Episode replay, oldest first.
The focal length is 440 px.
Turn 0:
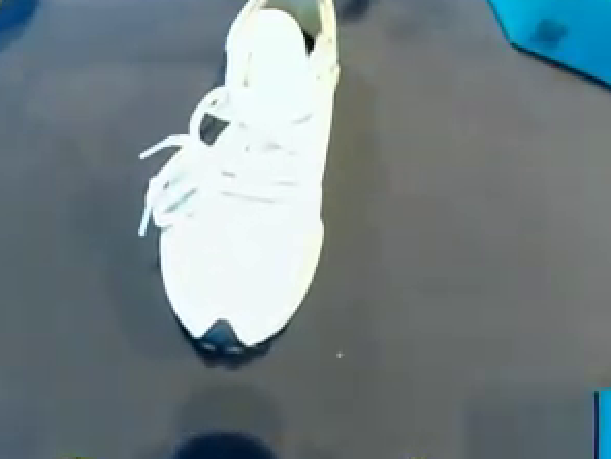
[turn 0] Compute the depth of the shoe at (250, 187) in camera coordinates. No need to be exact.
I'd estimate 25 cm.
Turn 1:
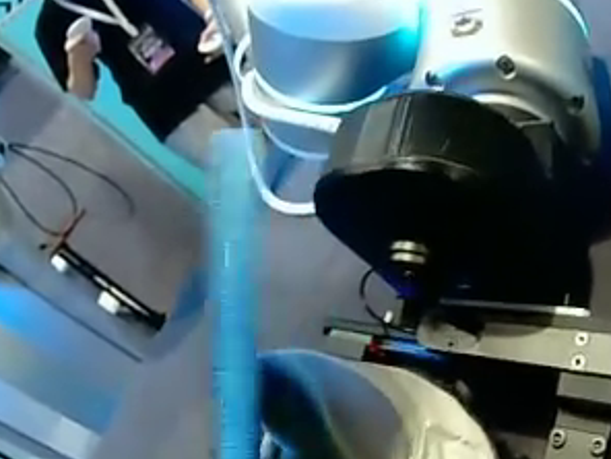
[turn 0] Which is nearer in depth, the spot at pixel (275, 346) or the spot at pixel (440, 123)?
That's the spot at pixel (275, 346).
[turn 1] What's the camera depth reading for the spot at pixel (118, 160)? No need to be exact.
Maybe 219 cm.
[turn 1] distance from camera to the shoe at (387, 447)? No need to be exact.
I'd say 9 cm.
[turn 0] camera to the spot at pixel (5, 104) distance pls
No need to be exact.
It's about 34 cm away.
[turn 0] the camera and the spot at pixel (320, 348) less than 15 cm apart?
No
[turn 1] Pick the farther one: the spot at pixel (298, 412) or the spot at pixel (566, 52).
My answer is the spot at pixel (566, 52).
